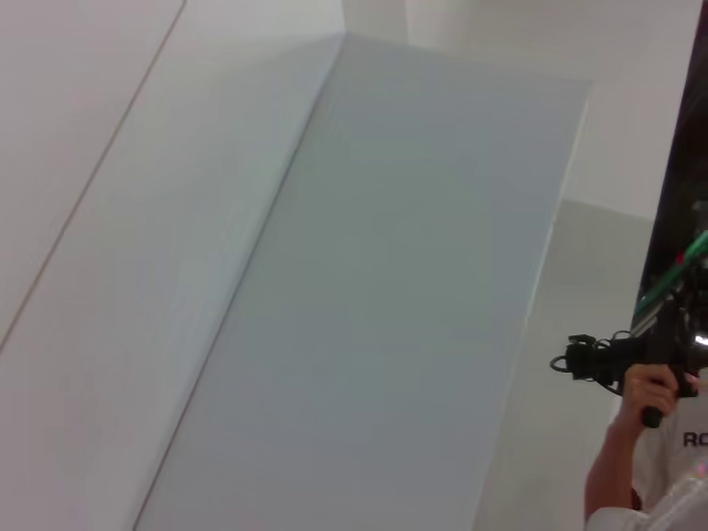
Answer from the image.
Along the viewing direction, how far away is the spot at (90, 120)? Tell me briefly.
Around 545 mm.
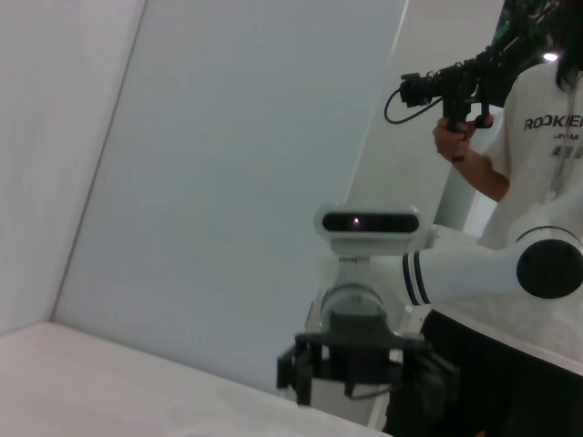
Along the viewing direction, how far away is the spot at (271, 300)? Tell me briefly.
Around 885 mm.
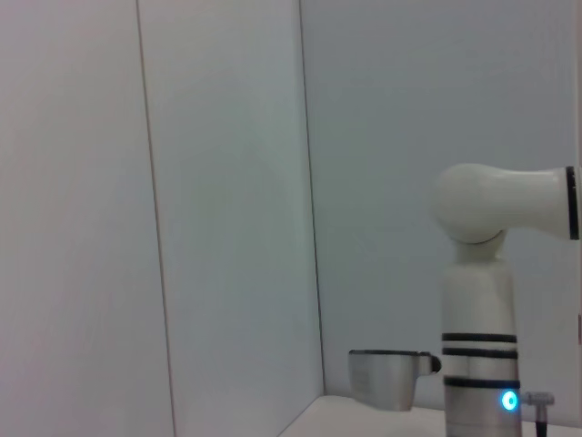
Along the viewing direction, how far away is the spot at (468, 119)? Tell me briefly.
Around 798 mm.
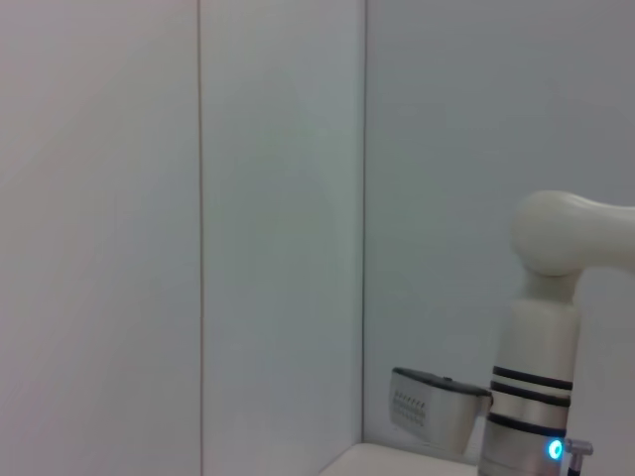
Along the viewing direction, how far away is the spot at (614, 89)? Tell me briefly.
Around 765 mm.
